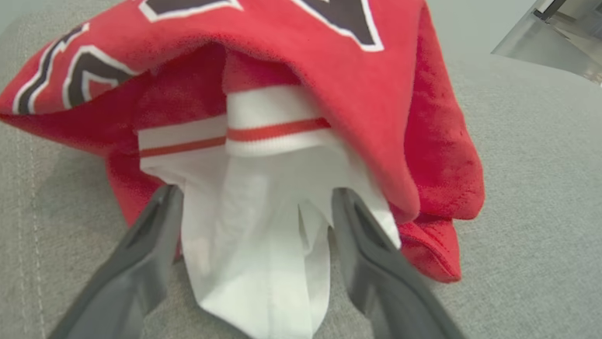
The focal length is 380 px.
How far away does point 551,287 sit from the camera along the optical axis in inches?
10.55

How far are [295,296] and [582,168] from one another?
15.54 inches

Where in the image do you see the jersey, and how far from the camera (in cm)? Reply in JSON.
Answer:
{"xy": [287, 34], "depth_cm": 10.3}

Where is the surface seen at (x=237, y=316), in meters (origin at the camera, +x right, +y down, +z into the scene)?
(-0.024, 0.056, 0.146)

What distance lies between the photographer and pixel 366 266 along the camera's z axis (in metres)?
0.09

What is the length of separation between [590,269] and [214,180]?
0.29m

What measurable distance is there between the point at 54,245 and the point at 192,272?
0.248 ft

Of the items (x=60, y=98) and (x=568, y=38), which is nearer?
(x=60, y=98)

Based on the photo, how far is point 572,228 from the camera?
327 millimetres

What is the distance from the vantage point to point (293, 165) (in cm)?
12.1

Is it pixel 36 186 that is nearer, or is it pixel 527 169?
pixel 36 186

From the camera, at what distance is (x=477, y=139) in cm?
36.1

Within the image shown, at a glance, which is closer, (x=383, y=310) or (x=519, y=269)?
(x=383, y=310)

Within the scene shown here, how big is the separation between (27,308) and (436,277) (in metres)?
0.19

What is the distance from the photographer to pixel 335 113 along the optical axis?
10.5 centimetres

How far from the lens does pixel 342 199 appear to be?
4.07 inches

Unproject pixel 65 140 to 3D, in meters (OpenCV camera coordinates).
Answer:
(-0.097, -0.012, 0.145)

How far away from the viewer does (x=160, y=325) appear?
5.87 inches
